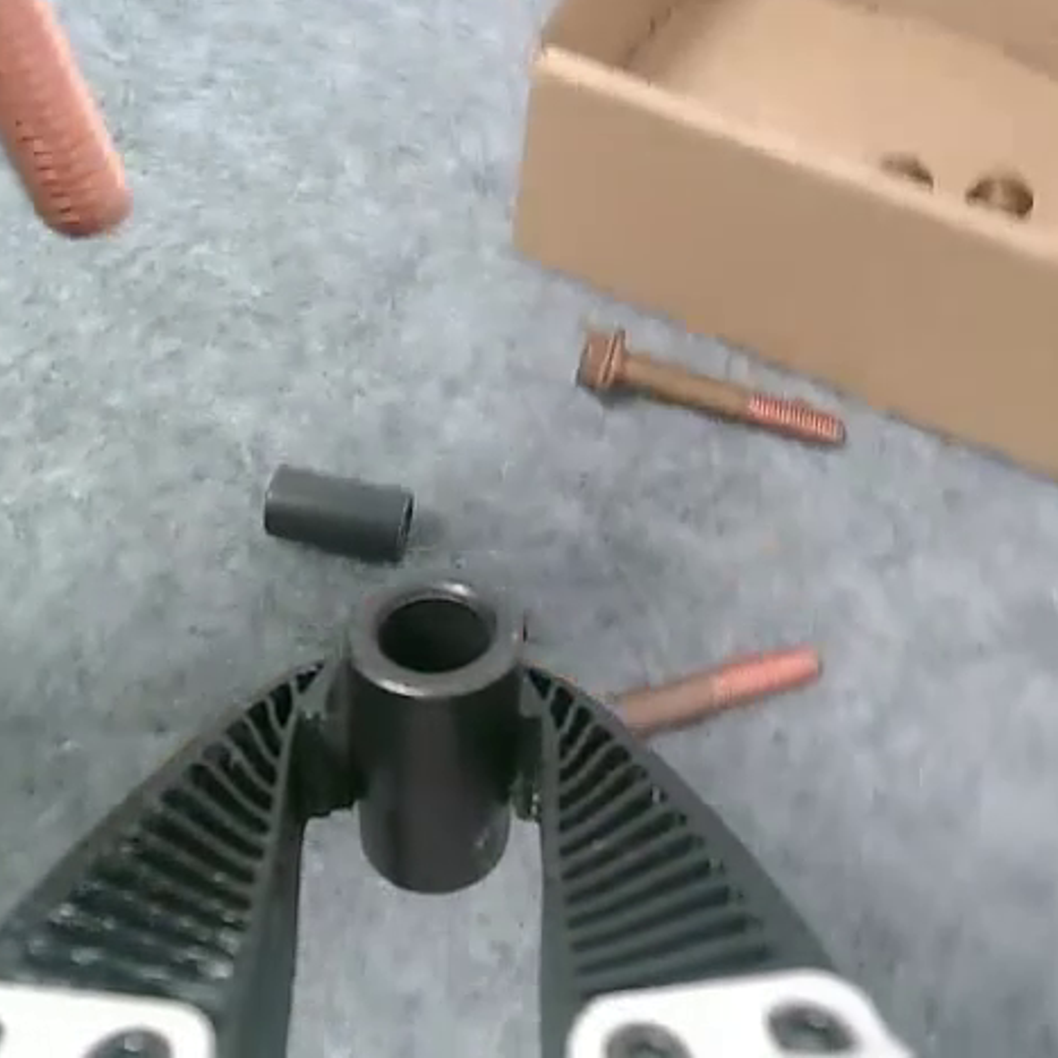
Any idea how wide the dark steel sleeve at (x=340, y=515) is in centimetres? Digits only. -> 1.8
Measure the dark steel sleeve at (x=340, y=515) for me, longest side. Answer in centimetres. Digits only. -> 3.6
